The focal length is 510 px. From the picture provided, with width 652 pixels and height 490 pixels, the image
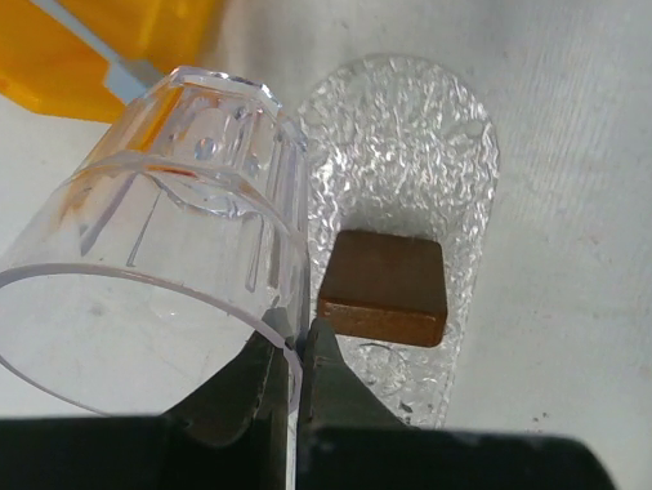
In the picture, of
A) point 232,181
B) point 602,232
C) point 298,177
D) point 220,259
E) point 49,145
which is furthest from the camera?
point 49,145

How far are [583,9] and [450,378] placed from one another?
224mm

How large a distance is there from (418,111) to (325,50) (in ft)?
0.186

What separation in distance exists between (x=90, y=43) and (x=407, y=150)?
0.164m

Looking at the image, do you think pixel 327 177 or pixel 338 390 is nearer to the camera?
pixel 338 390

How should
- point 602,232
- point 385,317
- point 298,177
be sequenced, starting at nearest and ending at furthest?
point 298,177, point 385,317, point 602,232

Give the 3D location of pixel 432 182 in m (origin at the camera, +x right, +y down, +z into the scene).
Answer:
(0.059, -0.034, 0.283)

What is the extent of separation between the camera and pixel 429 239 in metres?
0.297

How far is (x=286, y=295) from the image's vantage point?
0.125 metres

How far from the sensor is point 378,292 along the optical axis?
23.6 cm

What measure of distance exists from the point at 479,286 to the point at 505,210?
0.050 meters

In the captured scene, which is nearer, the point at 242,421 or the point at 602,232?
the point at 242,421

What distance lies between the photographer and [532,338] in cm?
31.6

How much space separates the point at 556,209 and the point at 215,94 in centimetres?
19.9

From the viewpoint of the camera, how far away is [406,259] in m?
0.266

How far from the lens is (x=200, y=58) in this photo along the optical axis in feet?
0.898

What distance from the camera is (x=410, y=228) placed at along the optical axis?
0.974 ft

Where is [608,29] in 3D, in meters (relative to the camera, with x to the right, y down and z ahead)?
(0.131, -0.099, 0.239)

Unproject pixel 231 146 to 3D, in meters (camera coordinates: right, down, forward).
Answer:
(-0.028, -0.029, 0.149)

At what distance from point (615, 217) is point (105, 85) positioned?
10.41 inches

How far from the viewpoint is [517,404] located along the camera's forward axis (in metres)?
0.339

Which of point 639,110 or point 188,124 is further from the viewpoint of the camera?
point 639,110

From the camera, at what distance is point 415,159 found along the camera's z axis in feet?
0.916
